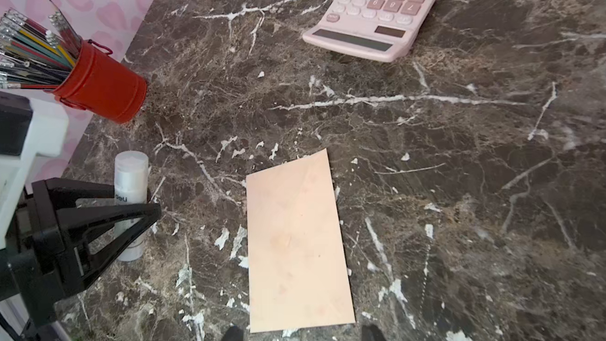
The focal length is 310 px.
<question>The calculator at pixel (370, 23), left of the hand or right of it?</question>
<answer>right</answer>
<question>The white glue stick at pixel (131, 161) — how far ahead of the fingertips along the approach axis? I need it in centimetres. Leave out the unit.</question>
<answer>16.8</answer>
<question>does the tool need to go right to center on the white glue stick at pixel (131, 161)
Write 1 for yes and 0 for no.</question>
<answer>0</answer>
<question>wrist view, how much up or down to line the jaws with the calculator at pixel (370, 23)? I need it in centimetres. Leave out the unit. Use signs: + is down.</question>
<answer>-4.2</answer>
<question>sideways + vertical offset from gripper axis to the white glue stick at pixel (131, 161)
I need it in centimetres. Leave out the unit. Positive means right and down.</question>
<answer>(-14.3, 4.7)</answer>
